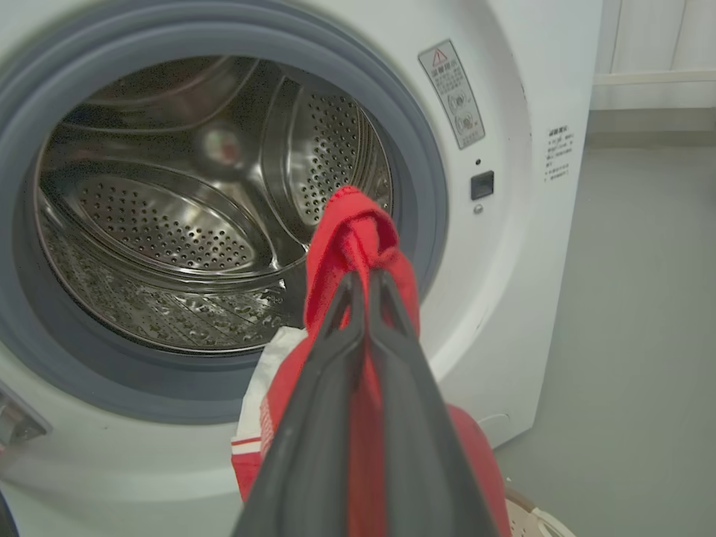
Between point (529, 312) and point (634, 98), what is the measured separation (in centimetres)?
175.1

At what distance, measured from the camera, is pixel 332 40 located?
0.222 metres

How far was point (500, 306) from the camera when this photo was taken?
38.7 cm

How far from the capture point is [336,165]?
71.2cm

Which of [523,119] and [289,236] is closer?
[523,119]

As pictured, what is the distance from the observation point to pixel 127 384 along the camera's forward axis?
0.307 m

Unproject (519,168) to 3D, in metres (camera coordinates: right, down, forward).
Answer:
(0.142, -0.088, 0.313)

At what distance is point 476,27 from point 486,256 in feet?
0.672

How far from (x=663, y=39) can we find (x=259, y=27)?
189.1 cm

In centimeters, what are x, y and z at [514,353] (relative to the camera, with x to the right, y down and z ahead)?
(19.6, 10.6, 45.1)

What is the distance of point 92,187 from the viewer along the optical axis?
57.1cm

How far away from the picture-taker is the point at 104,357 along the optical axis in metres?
0.311

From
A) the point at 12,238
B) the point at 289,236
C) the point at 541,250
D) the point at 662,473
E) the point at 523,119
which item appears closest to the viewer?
the point at 12,238

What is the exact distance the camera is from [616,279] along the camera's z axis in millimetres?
841

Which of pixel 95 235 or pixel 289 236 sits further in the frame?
pixel 289 236

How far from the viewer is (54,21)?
6.92 inches

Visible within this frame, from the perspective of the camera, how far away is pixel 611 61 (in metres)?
1.463

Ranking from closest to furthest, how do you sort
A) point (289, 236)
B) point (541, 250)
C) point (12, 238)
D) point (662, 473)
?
1. point (12, 238)
2. point (541, 250)
3. point (662, 473)
4. point (289, 236)

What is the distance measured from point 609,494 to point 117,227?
2.859 feet

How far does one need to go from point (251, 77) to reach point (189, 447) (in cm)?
51.2

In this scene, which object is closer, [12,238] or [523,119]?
[12,238]

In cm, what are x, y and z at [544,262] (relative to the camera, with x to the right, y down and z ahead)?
(19.8, -0.6, 37.8)

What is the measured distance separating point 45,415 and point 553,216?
46.9cm
